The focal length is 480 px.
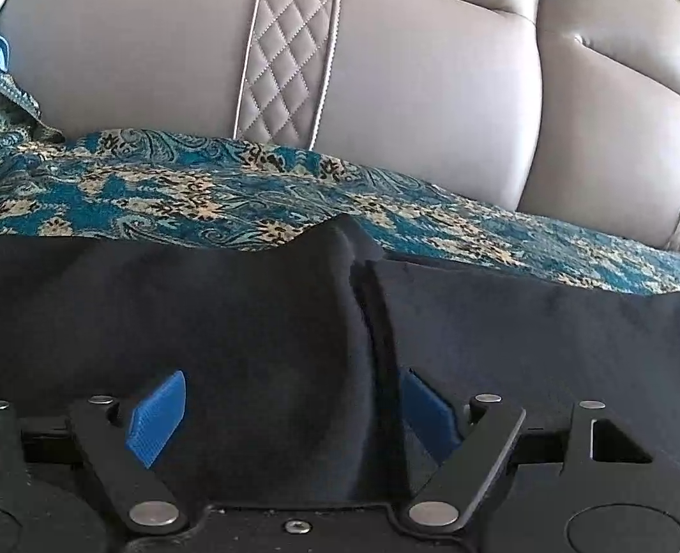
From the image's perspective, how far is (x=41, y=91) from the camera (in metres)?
0.42

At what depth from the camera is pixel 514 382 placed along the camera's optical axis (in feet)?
0.71

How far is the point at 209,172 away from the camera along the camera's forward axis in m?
0.41

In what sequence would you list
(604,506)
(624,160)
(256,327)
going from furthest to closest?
(624,160), (256,327), (604,506)

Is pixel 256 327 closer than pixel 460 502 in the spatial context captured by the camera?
No

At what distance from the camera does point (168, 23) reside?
1.381 ft

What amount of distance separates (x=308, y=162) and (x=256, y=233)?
0.19 metres

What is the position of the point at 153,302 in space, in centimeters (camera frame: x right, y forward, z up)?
(-8.4, 20.5, -1.2)

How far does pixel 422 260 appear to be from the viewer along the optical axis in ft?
1.01

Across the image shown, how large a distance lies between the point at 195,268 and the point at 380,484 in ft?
0.45

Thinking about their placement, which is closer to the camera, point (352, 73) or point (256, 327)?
point (256, 327)

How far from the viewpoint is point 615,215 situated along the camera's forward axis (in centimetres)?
60.5

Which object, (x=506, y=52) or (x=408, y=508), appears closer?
(x=408, y=508)

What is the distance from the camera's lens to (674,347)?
0.29 meters

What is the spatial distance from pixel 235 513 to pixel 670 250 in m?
0.82

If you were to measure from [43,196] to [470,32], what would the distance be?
1.600 ft

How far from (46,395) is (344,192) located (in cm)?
32.2

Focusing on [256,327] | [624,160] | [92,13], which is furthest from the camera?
[624,160]

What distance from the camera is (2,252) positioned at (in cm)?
19.9

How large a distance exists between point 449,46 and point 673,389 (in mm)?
424

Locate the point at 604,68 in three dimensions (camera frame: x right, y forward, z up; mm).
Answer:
(385, 558, 289)

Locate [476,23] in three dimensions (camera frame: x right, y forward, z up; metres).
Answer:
(0.173, 0.506, 0.304)

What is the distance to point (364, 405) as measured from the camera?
0.19m
